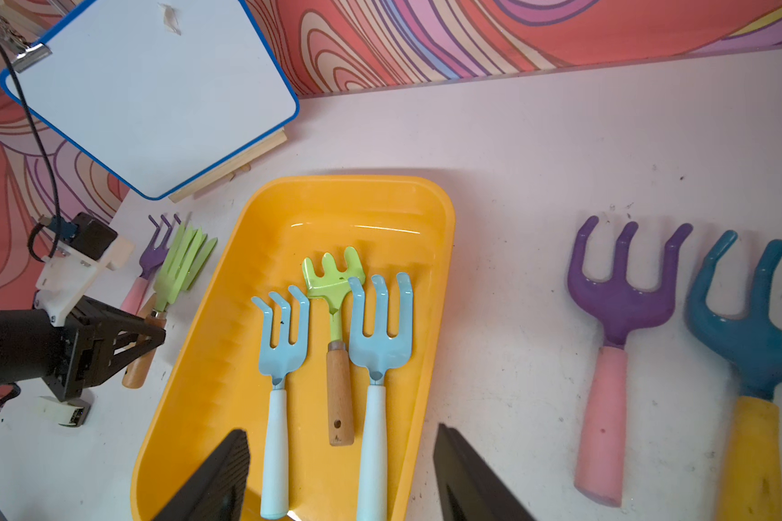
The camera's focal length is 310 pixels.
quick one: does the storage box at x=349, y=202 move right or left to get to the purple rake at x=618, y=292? right
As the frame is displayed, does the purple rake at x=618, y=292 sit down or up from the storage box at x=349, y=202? down
